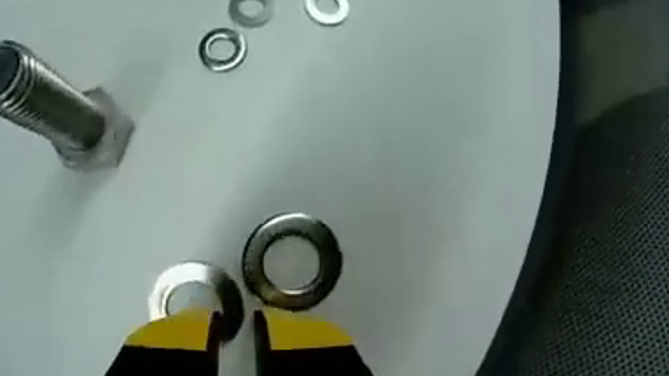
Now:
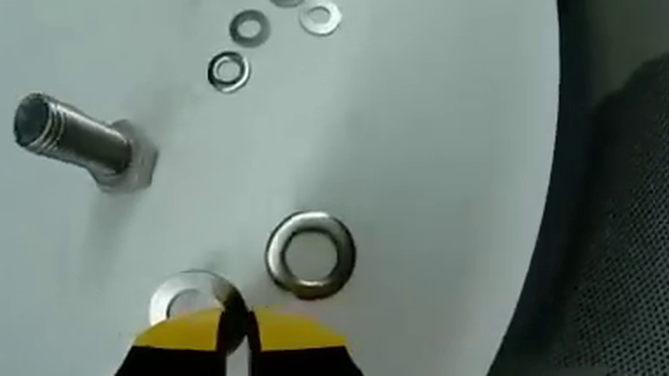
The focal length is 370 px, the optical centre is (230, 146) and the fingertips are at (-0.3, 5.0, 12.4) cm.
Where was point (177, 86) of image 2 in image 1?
[163, 60]
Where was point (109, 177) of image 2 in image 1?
[75, 152]
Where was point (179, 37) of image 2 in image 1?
[171, 7]
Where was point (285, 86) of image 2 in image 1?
[282, 73]
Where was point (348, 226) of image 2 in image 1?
[335, 233]
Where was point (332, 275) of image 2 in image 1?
[313, 285]
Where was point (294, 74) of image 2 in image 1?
[293, 61]
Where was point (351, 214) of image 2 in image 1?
[340, 220]
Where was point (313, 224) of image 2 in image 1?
[298, 228]
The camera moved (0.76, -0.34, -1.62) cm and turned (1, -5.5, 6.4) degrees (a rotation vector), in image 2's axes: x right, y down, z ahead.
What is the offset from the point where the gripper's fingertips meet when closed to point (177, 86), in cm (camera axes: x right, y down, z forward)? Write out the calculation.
In image 1: (163, 60)
Lens distortion: too large to triangulate
Depth ≈ 17.4 cm
Right of the camera = (x − centre x) × depth / focal length = (177 − 230) × 17.4 / 370 = -2.5 cm
Down from the camera = (y − centre y) × depth / focal length = (86 − 146) × 17.4 / 370 = -2.8 cm
Offset = (right, down, depth) − fingertips = (-2.5, -2.8, 17.4) − (-0.3, 5.0, 12.4) = (-2.2, -7.8, 5.0) cm
Between the fingers? no
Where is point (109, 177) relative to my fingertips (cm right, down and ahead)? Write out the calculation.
In image 1: (75, 152)
Lens distortion: small
Corrected for the turn = (75, 152) rotated by (-1, 5.5, -6.4) degrees = (117, 173)
Disparity in x = 117 − 109 = 8 px, too small to triangulate
Depth ≈ 15.6 cm
Right of the camera ≈ -5.3 cm
Down from the camera ≈ 1.4 cm
Offset = (right, down, depth) − fingertips = (-5.3, 1.4, 15.6) − (-0.3, 5.0, 12.4) = (-5.0, -3.6, 3.2) cm
Between the fingers? no
